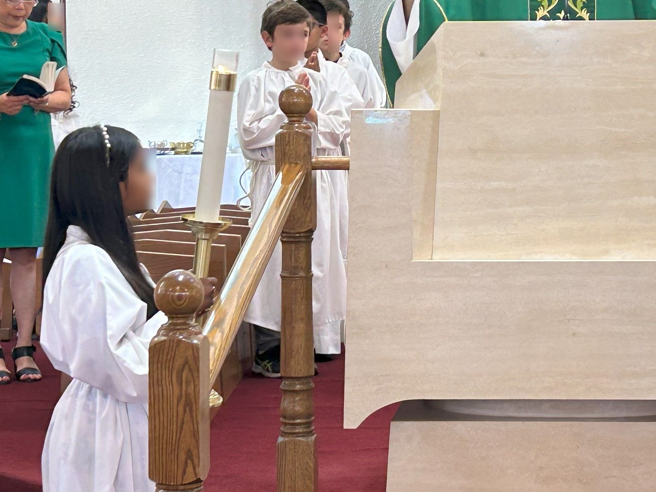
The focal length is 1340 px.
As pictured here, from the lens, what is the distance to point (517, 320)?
290 centimetres

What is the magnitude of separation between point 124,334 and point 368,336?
53 cm

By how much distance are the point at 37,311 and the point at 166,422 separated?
11.2 ft

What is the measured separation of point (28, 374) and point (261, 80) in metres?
1.48

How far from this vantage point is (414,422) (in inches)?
119

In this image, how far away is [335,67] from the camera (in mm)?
5732

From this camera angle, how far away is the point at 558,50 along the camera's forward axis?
9.98 feet

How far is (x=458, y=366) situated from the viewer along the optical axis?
2921mm

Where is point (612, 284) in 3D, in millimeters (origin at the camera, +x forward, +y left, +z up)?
(2875, -615, -85)

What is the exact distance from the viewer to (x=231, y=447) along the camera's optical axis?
4.30m

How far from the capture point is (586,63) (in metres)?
3.03

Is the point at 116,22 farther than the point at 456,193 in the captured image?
Yes

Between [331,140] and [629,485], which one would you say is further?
[331,140]

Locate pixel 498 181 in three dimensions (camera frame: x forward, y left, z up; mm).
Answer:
(3012, -384, 144)

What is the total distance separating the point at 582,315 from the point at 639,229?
25 cm

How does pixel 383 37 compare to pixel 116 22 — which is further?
pixel 116 22

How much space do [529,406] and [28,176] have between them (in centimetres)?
297

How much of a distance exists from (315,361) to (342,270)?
0.40 m

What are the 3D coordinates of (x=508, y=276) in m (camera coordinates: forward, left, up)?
(2.90, -0.39, -0.07)

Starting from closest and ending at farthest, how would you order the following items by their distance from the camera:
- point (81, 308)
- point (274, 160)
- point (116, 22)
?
point (81, 308)
point (274, 160)
point (116, 22)

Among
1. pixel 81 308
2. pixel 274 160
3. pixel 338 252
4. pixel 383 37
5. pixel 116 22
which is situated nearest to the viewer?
pixel 81 308

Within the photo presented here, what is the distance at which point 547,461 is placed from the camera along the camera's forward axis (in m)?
2.98

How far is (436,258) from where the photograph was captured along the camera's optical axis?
296 centimetres
